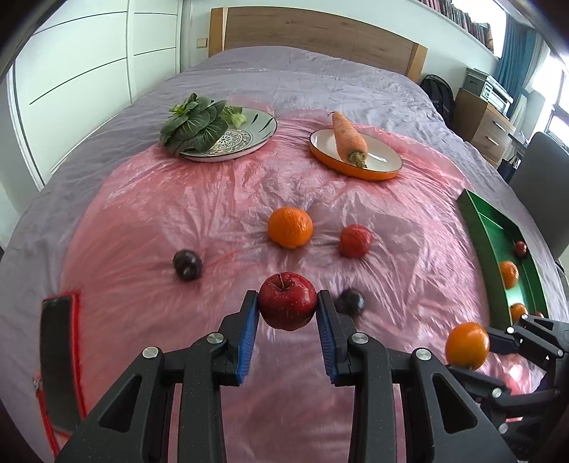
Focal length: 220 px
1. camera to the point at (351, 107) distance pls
approximately 54.1 centimeters
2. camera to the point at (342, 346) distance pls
approximately 7.3 centimeters
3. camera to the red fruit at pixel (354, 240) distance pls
approximately 20.5 centimeters
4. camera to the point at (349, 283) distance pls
approximately 19.4 centimeters
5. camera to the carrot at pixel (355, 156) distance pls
approximately 29.7 centimeters
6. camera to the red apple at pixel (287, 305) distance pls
approximately 10.4 centimeters
